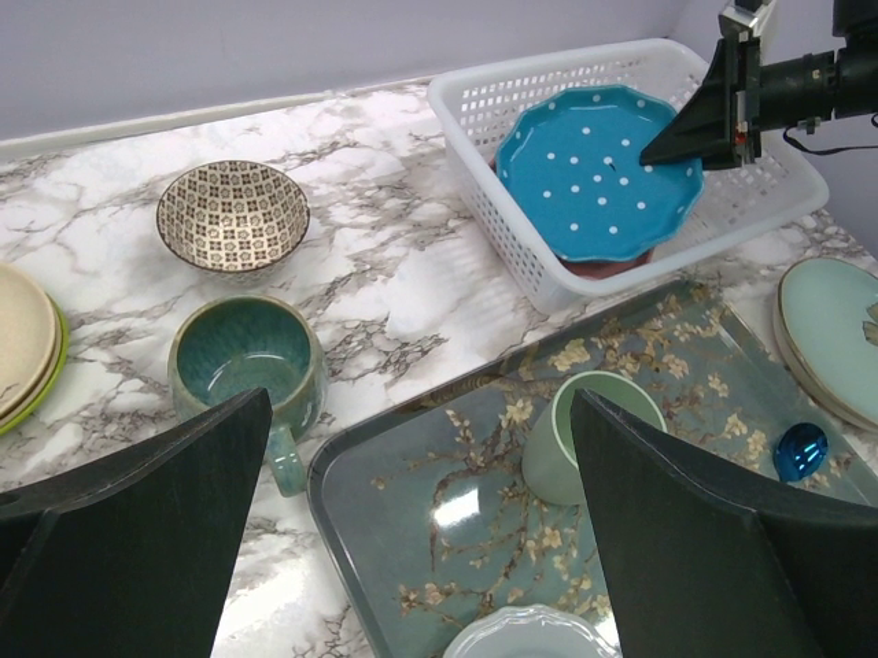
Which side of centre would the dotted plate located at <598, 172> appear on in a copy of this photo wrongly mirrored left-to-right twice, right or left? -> Right.
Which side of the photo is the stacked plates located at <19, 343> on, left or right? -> Left.
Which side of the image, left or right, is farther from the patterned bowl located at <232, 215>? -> Right.
